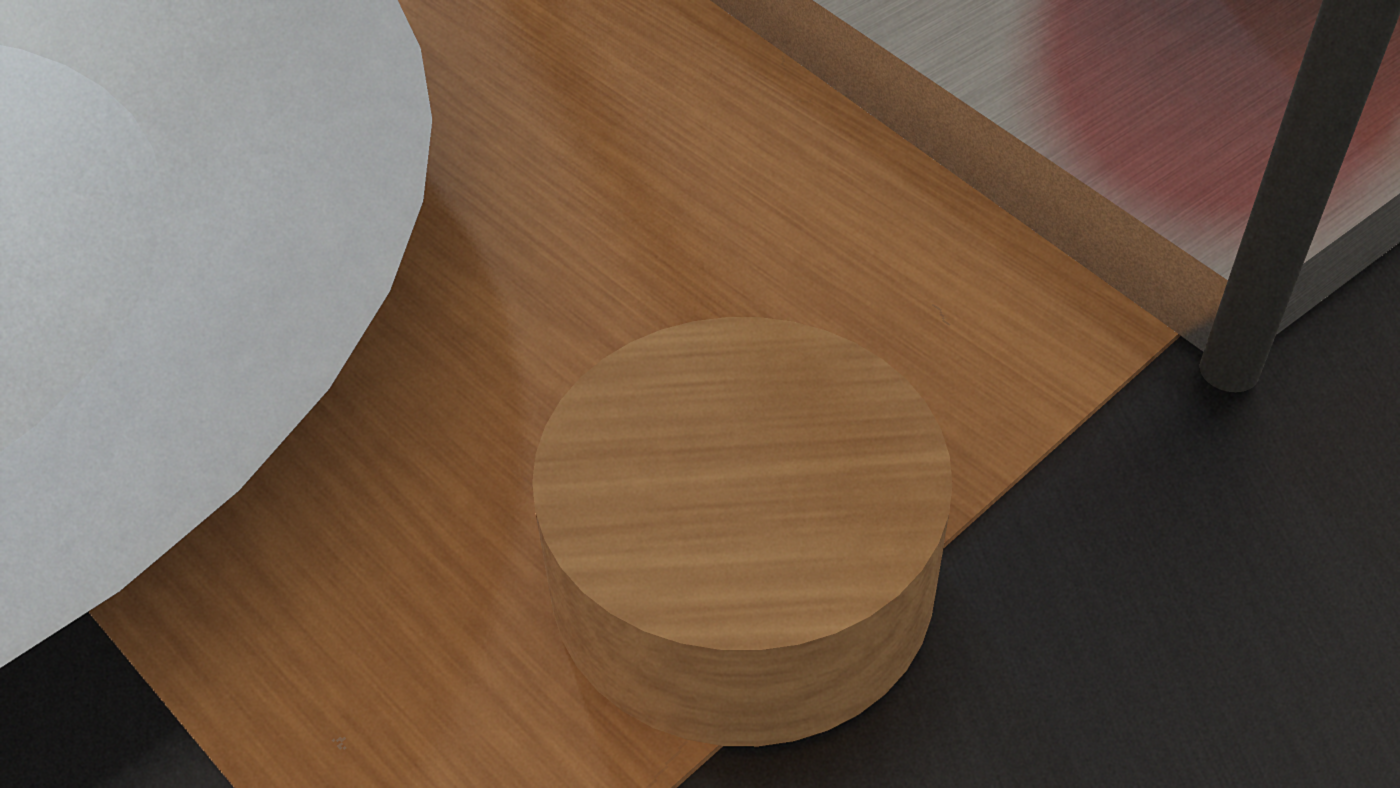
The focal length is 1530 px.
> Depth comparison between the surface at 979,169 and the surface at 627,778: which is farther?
surface at 979,169
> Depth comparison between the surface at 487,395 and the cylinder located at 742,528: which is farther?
surface at 487,395
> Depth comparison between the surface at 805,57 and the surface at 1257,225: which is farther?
surface at 805,57
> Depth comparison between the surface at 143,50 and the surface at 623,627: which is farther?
surface at 143,50
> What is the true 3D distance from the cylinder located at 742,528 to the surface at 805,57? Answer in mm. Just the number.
115
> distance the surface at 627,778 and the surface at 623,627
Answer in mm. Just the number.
22
